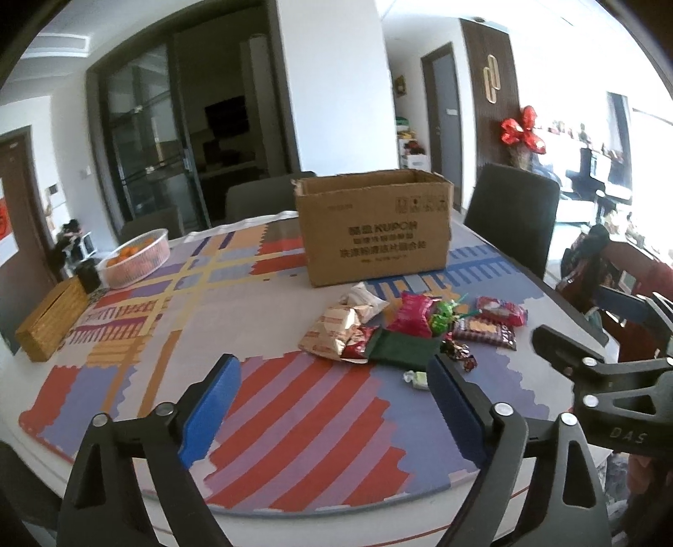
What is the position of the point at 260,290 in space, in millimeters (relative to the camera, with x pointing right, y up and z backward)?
(-125, -7, -432)

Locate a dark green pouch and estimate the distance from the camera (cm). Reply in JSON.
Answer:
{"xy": [400, 346], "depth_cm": 27.4}

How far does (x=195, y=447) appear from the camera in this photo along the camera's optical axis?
6.0 centimetres

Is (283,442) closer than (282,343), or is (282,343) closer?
(283,442)

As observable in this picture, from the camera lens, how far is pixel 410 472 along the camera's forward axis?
165 millimetres

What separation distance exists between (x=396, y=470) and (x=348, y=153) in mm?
1552

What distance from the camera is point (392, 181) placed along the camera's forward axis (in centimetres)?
45.7

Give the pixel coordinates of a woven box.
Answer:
(52,317)

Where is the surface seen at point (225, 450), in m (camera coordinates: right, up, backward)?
(-0.104, -0.158, -0.197)

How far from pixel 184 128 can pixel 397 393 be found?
1.860 m

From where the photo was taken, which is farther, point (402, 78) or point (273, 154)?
point (402, 78)

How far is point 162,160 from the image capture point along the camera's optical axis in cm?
136.4

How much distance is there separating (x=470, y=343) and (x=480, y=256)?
0.236 metres

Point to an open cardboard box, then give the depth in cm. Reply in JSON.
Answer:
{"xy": [374, 229], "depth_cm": 36.1}

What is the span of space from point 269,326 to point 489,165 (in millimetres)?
941

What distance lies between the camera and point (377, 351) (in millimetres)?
274

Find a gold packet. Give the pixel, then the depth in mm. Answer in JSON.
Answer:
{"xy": [332, 333], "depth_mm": 279}

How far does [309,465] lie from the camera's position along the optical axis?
184mm

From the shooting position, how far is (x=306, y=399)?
0.245 m

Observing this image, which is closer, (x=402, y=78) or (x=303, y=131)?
(x=303, y=131)

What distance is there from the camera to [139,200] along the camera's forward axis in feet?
4.879

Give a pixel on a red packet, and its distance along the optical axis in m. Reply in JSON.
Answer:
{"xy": [501, 309], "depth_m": 0.285}
